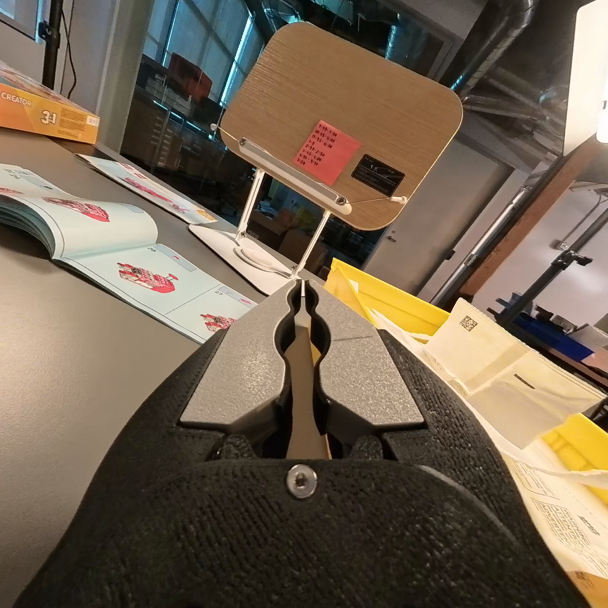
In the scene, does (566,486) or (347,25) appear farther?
(347,25)

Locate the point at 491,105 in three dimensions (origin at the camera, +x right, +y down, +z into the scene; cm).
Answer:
(203.0, -214.3, 275.9)

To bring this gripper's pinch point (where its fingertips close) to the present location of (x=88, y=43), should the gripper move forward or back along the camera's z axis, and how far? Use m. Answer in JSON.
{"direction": "forward", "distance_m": 2.272}

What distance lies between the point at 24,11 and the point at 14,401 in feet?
12.929

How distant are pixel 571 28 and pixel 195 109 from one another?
3947 mm

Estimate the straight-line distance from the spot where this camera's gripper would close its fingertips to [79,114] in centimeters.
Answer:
68.0

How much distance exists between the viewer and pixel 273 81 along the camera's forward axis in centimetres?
42.1

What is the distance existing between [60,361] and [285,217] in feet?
11.404

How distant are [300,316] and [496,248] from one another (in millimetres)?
2862

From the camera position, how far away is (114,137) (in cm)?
295.1

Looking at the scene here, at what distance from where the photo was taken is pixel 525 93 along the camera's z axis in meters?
2.504

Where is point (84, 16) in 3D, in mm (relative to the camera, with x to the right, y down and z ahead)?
(-2031, -2661, 2362)

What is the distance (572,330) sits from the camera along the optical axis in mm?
1711

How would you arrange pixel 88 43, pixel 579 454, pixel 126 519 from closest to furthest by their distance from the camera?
pixel 126 519 → pixel 579 454 → pixel 88 43

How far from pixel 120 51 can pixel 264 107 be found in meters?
3.539

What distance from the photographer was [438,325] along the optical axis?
37.8 centimetres

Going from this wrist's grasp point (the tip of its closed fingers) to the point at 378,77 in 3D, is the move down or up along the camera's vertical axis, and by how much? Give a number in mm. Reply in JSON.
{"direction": "up", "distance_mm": 332}

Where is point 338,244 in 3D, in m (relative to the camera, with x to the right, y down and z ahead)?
(0.572, -0.970, 4.168)

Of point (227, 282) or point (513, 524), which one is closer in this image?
point (513, 524)

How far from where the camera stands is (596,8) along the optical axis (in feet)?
1.310

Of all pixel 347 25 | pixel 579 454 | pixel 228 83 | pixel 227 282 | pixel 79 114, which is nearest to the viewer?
pixel 579 454

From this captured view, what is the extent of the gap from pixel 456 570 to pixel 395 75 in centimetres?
52.9

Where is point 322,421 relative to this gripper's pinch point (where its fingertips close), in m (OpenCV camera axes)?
(0.016, 0.109, 0.054)

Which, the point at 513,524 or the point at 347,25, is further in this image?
the point at 347,25

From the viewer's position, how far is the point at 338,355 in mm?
85

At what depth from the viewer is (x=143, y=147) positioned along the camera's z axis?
320.0 cm

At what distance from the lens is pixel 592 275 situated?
384.1cm
